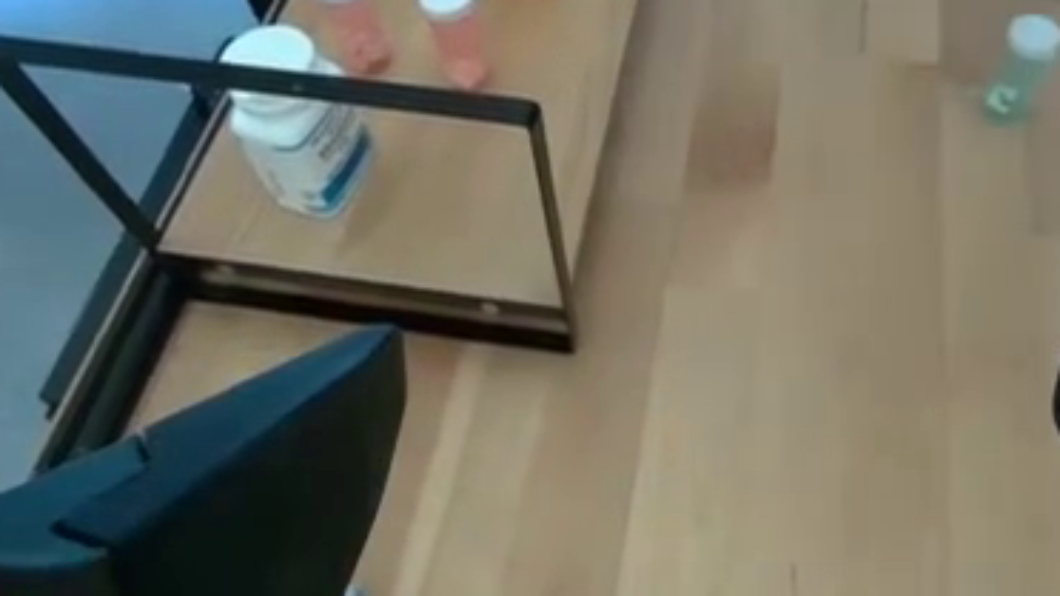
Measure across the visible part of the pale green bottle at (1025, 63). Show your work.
Physical size ~ 6.4 cm
Opposite edges: (1006, 121), (1041, 16)
Apparent size = sqrt((1041 - 1006)**2 + (121 - 16)**2) = 111 px
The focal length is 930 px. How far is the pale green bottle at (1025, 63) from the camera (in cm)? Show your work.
Distance = focal length * physical size / apparent size = 930 * 6.4 / 111 = 53.6 cm
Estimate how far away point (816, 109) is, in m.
0.54
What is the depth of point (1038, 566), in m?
0.40
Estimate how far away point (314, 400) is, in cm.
8.4
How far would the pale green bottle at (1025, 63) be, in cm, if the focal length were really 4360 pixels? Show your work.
Distance = focal length * physical size / apparent size = 4360 * 6.4 / 111 = 251.4 cm
